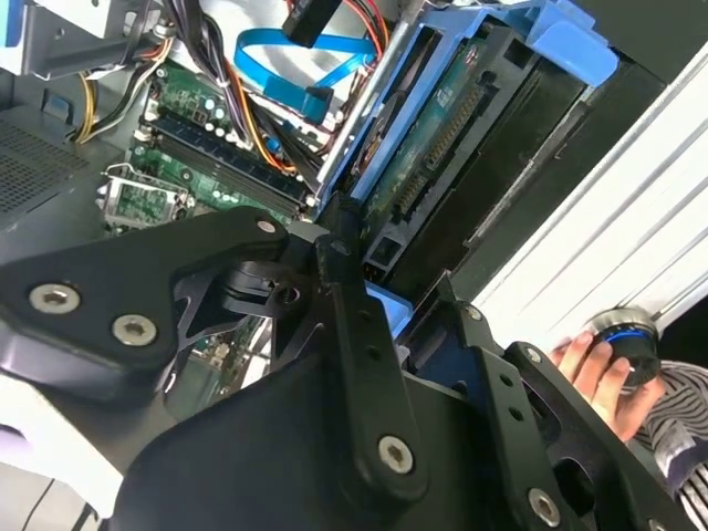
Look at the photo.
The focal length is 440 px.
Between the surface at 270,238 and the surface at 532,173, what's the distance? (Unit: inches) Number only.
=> 5.6
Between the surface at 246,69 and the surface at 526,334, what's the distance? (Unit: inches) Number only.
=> 15.9
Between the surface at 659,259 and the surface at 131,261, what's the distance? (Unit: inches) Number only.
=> 18.2
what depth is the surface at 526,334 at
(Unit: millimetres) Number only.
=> 470
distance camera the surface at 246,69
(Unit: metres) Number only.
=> 0.176
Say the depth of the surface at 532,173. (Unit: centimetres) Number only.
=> 20.1
